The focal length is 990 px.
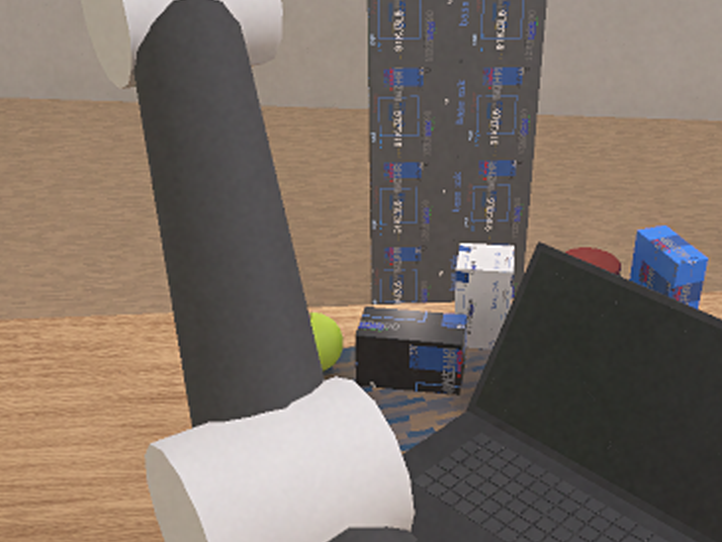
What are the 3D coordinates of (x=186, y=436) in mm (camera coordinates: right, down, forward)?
(-91, 87, 526)

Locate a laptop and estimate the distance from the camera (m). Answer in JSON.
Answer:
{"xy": [602, 473], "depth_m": 1.010}

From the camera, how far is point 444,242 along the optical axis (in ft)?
8.12

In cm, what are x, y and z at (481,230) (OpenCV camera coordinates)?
(30.2, -10.1, 246.3)

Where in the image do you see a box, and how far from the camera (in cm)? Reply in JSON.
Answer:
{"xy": [483, 291], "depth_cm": 121.2}

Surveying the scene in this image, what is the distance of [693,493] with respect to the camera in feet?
3.10

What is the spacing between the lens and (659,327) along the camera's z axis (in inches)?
39.30

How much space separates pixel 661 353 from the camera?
0.99 metres

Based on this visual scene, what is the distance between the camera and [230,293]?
1.877 feet

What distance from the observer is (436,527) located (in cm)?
96.5

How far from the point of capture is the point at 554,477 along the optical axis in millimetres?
1022

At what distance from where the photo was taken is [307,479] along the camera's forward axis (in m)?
0.51
